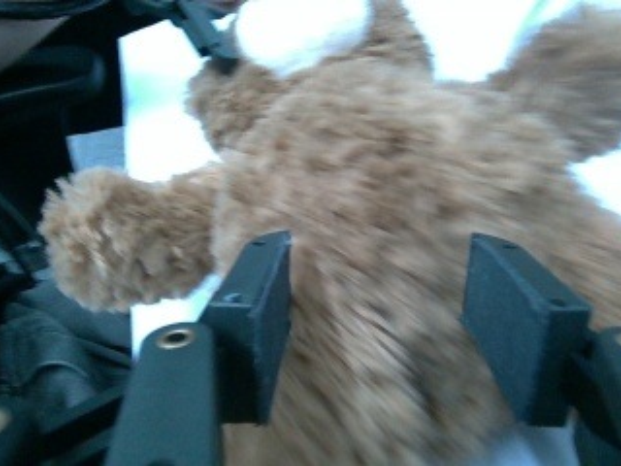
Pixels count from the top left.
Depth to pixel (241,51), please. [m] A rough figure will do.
roughly 0.21 m

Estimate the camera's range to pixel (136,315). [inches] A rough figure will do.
roughly 9 in

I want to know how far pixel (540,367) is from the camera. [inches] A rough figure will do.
roughly 3 in

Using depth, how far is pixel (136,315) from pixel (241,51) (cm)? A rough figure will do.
roughly 15 cm

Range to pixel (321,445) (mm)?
roughly 93 mm

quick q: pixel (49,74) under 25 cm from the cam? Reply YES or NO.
NO

